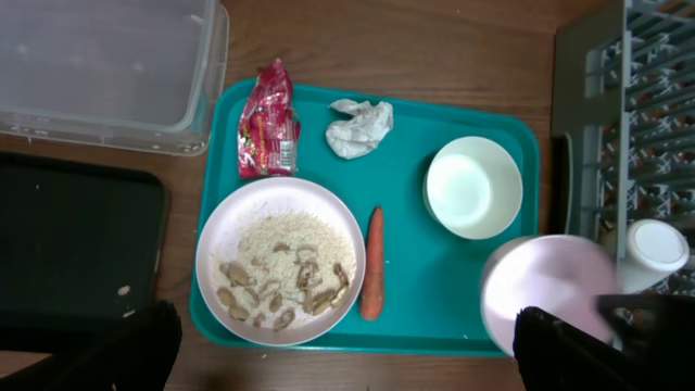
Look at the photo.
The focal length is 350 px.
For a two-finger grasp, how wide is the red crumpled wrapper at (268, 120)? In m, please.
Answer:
Best guess: 0.060 metres.
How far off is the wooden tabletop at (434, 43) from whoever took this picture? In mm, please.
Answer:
Around 469 millimetres.
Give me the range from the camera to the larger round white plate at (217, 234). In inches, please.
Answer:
Estimated at 15.4 inches.
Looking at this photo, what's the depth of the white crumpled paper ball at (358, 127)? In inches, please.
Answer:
It's about 15.4 inches away.
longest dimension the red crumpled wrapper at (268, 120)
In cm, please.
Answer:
Looks like 11.7 centimetres.
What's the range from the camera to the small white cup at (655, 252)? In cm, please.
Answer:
36.1 centimetres, roughly.
